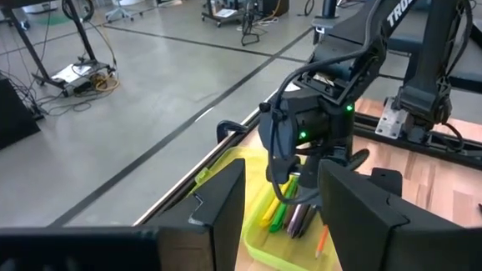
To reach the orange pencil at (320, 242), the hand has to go right.
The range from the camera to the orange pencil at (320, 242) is 43.9 cm.
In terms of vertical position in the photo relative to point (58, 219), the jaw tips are further up.
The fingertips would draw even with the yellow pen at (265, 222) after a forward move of 28.6 cm.
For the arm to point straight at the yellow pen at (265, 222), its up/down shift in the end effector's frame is 26.6 cm down.
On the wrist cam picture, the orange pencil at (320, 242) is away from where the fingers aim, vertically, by 27.7 cm down.
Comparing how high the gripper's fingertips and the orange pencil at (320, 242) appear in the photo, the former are higher.
